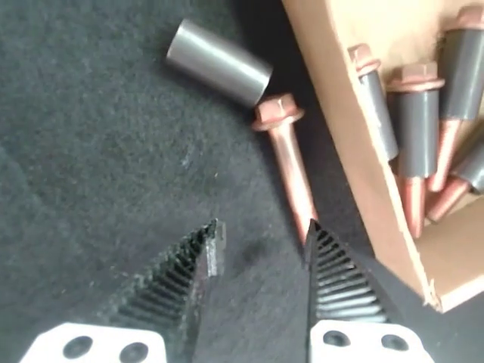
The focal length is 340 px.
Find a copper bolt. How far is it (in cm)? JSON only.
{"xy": [457, 187], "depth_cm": 15.1}
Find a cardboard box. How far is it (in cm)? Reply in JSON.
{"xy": [441, 265], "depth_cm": 13.8}
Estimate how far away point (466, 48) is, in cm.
13.9
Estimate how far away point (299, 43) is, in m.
0.132
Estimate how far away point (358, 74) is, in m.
0.130
